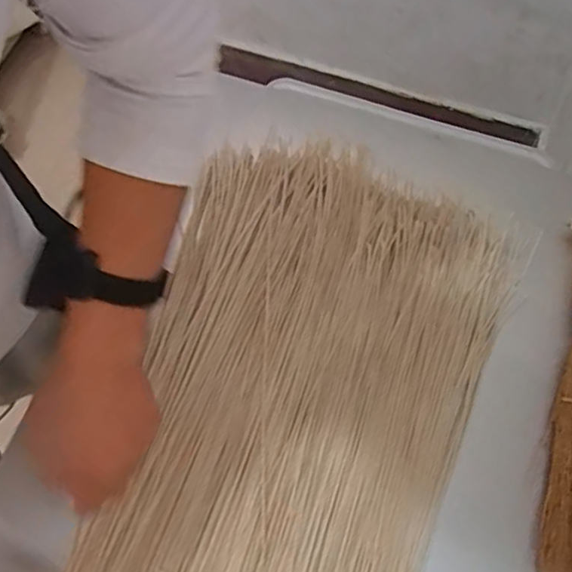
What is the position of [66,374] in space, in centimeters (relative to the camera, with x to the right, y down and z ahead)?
(-15.8, 6.4, 45.2)

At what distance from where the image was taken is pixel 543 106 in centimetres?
142.2

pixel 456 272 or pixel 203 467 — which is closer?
pixel 203 467

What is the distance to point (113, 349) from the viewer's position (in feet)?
1.474

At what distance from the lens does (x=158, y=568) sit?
54.8 cm

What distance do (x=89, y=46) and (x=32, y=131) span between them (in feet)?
1.334

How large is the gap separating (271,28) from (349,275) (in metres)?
1.132

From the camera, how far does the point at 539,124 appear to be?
1474 millimetres

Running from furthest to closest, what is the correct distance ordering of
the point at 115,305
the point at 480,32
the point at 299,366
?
1. the point at 480,32
2. the point at 299,366
3. the point at 115,305

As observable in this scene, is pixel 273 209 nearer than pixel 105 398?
No

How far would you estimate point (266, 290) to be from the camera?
637mm

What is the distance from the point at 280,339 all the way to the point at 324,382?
62 mm

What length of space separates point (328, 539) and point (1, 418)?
2.030ft

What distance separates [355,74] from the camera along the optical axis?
5.226ft

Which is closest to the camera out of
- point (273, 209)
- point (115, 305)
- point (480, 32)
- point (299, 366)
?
point (115, 305)

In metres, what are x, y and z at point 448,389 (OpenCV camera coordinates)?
(0.165, 0.104, 0.599)

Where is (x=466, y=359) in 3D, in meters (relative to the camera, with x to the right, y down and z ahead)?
(0.188, 0.076, 0.611)

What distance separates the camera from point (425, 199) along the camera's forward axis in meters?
0.703

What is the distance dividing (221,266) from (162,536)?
0.276 m

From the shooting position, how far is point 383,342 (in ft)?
2.044

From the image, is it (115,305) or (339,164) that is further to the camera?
(339,164)

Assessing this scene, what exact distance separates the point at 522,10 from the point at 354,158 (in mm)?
809

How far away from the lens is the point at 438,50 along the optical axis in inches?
57.61
